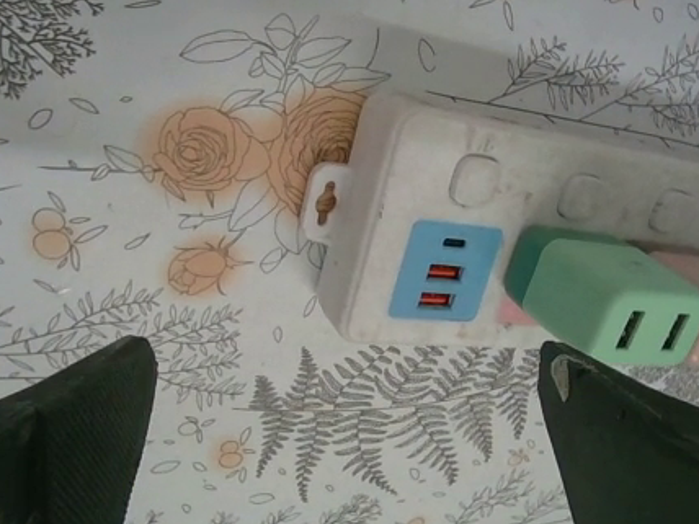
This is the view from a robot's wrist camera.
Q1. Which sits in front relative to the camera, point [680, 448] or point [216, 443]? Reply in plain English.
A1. When point [680, 448] and point [216, 443] are compared by distance to the camera, the closer is point [680, 448].

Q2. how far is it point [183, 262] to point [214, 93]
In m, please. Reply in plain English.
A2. The distance of point [183, 262] from point [214, 93] is about 0.055 metres.

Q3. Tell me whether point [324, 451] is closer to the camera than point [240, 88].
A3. no

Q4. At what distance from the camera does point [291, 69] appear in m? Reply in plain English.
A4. The camera sees point [291, 69] at a depth of 0.193 metres.

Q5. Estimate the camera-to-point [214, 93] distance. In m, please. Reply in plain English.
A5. The depth of point [214, 93] is 0.188 metres.

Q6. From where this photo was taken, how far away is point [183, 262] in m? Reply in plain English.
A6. The z-distance from the camera to point [183, 262] is 0.207 metres.

